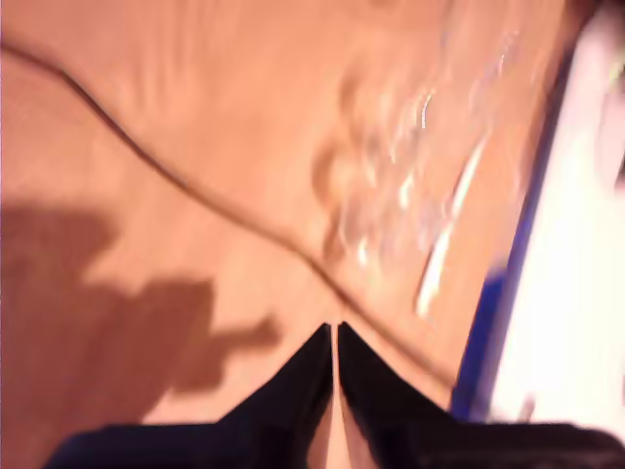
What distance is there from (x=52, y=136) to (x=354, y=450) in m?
0.25

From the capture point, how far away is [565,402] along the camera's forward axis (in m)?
0.32

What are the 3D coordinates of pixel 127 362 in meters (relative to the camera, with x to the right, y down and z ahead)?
(-0.108, 0.065, 0.245)

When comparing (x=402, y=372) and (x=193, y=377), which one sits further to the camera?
(x=402, y=372)

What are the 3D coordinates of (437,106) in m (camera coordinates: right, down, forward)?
(0.090, -0.108, 0.348)

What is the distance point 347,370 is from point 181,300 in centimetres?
18.1

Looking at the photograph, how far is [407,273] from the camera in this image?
0.31 metres

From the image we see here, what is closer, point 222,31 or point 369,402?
point 369,402

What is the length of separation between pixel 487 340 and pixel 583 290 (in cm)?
9.9

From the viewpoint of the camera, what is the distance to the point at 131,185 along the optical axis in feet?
0.88

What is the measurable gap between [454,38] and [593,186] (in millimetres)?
172

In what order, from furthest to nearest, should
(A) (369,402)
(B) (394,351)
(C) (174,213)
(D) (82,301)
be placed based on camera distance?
(B) (394,351)
(C) (174,213)
(D) (82,301)
(A) (369,402)

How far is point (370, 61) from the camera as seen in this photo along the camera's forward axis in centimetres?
33.8

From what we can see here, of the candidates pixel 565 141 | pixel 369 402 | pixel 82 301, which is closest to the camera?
pixel 369 402

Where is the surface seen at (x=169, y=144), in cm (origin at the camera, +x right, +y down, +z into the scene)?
(-9.7, -6.3, 27.9)

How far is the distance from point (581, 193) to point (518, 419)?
0.20 meters

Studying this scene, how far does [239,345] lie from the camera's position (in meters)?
0.27

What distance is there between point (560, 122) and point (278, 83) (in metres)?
0.25

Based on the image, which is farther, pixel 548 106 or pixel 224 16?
pixel 548 106

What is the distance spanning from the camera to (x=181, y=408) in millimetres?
247

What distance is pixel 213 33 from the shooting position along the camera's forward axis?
0.998 ft

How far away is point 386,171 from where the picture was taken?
0.32 metres

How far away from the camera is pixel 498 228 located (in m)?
0.34
